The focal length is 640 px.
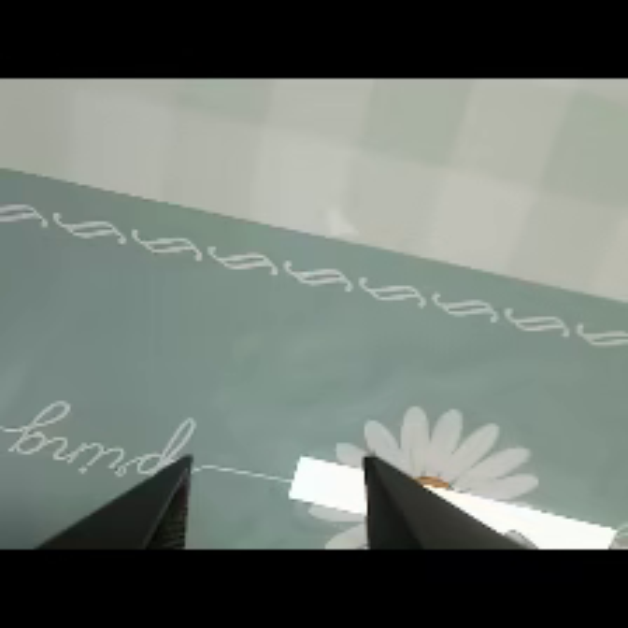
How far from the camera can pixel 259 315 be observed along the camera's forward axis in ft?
1.021

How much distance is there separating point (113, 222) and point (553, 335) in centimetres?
21.6

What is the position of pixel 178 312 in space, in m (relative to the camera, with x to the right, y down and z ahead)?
(-0.046, -0.018, 0.311)

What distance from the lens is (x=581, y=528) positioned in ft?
1.176

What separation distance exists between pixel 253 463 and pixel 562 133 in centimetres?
21.7

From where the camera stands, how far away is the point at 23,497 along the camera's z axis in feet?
1.186

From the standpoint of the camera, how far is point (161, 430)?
13.34 inches

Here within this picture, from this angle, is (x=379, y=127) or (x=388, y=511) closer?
(x=388, y=511)

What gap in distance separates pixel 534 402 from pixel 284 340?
0.131 metres

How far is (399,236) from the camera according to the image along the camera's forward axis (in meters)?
0.295

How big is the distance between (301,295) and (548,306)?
118mm

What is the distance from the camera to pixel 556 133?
10.90 inches

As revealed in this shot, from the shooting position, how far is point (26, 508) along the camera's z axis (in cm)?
36.5

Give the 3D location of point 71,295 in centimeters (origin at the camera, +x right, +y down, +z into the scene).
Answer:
(-9.6, -2.6, 30.8)

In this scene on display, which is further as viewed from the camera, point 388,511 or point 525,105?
point 525,105

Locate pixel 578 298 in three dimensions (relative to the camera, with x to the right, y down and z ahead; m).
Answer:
(0.145, -0.024, 0.306)

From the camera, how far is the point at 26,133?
0.279 metres

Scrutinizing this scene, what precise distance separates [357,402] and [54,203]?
0.174 meters

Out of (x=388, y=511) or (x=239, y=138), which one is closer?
(x=388, y=511)

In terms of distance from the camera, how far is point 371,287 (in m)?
0.305

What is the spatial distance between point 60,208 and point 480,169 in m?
0.188
